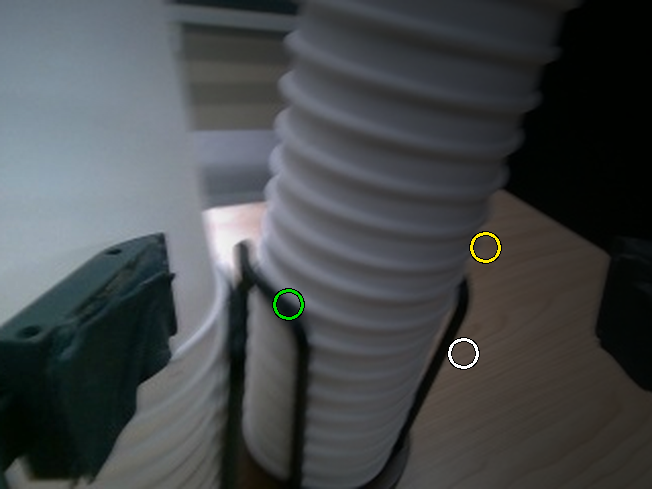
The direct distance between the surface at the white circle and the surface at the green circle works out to 8.6 inches.
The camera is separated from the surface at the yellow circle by 19.0 inches.
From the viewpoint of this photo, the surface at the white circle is 13.3 inches away.
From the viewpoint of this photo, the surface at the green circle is 6.6 inches away.
